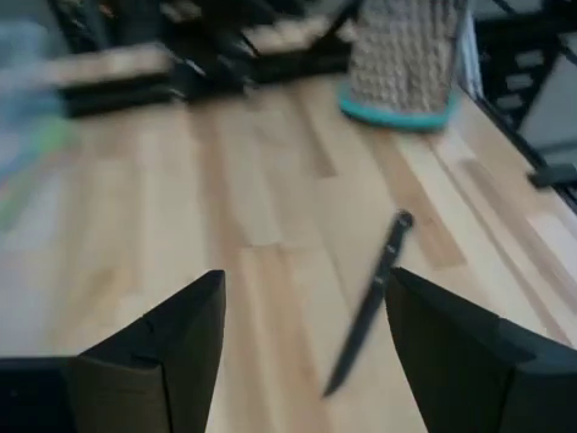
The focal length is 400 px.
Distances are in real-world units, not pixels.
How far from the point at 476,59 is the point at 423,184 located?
0.233m

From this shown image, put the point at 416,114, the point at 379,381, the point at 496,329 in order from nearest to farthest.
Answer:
the point at 496,329
the point at 379,381
the point at 416,114

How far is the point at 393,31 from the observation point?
0.461 metres

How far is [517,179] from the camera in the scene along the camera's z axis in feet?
1.559

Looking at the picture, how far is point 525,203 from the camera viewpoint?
1.477 feet

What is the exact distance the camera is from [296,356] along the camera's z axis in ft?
1.159

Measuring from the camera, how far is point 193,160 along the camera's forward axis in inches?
20.62

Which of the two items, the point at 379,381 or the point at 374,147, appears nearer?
the point at 379,381

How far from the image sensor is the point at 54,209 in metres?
0.478

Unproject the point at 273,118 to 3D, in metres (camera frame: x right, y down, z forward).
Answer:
(-0.023, -0.142, 0.574)

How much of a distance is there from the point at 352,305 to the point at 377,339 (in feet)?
0.128

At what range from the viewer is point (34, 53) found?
43.2cm

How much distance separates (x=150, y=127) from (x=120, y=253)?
22.4cm

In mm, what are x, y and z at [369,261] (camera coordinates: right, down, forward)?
(84, 46, 413)

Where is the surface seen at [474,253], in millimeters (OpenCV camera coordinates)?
(191, 38, 412)

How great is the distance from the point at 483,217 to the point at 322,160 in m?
0.199

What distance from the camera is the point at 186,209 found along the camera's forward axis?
47.0 cm

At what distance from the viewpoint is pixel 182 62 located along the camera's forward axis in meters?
0.597

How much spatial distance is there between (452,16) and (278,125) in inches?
9.80

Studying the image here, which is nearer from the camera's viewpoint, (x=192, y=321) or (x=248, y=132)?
(x=192, y=321)

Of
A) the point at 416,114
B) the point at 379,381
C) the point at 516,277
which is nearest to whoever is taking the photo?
the point at 379,381

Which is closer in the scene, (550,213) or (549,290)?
(549,290)

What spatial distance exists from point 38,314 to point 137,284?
0.100 meters
